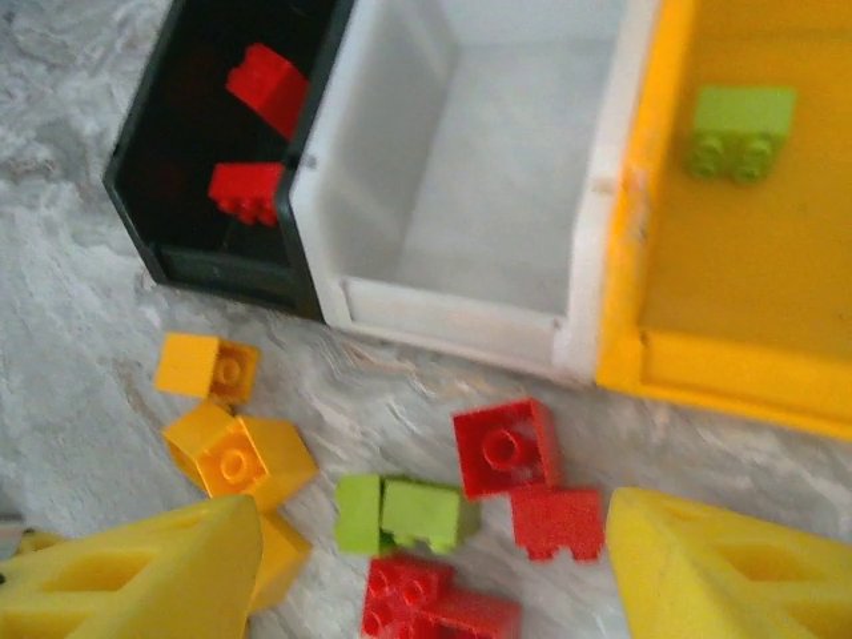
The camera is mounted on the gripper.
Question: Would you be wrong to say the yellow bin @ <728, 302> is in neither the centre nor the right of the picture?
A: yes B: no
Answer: A

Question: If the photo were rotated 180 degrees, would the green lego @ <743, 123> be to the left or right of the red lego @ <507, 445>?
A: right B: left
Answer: B

